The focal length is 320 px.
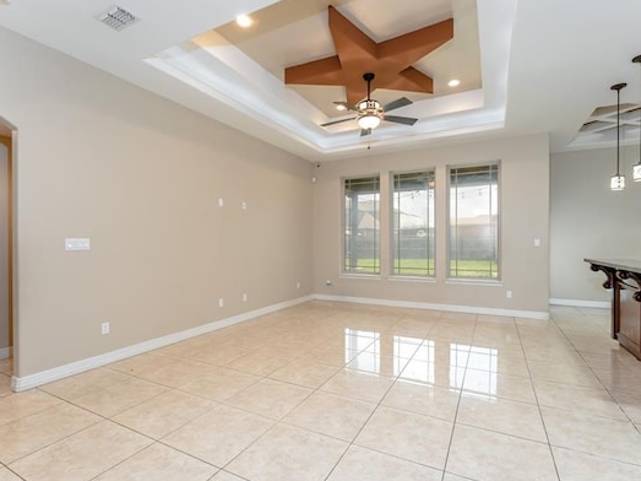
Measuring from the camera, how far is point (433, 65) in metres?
4.39

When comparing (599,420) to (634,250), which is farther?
(634,250)

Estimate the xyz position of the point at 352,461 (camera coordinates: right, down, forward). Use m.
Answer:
(0.20, 1.38, 1.99)

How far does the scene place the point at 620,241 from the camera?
616 centimetres

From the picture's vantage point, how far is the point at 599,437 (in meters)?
2.19

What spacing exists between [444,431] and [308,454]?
3.28 ft

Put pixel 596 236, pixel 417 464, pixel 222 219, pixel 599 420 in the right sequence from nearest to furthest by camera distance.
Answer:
pixel 417 464, pixel 599 420, pixel 222 219, pixel 596 236

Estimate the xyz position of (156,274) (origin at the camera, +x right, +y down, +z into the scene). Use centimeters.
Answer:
(-213, 44, 424)

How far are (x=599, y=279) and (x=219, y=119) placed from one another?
7.74 meters

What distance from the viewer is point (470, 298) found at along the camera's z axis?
6058 mm

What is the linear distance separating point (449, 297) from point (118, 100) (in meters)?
6.10

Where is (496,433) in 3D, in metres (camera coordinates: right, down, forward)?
(1.26, 1.38, 2.25)

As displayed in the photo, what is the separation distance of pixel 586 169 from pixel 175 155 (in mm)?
7636

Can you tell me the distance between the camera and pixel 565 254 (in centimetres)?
657

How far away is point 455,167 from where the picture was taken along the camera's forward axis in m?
6.39

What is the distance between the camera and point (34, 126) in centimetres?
317

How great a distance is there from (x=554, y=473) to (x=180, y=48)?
4.98 metres

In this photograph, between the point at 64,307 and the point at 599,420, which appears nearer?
the point at 599,420

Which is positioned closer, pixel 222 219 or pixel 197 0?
pixel 197 0

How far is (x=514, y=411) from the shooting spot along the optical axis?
8.36 feet

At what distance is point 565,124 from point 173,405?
6481 millimetres

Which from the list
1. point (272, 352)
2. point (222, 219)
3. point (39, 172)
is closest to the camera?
point (39, 172)

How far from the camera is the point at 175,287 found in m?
4.48
